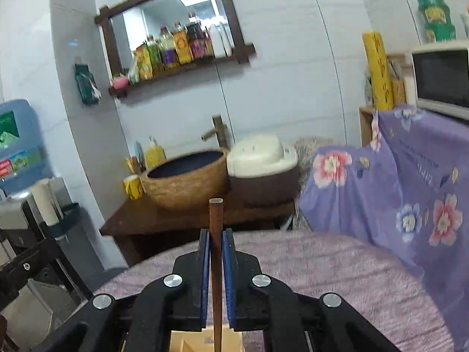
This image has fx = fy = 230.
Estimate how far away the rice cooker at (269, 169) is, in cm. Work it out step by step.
Physical span ≈ 22.0 cm
Edges: (228, 174), (297, 166)
Span in pixels = √((297 − 228)² + (174 − 166)²) = 69 px
Depth = focal length × physical span / span in pixels = 230 × 22.0 / 69 = 73.3 cm
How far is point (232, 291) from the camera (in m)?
0.075
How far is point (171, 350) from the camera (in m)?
0.223
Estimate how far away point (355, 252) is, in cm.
41.2
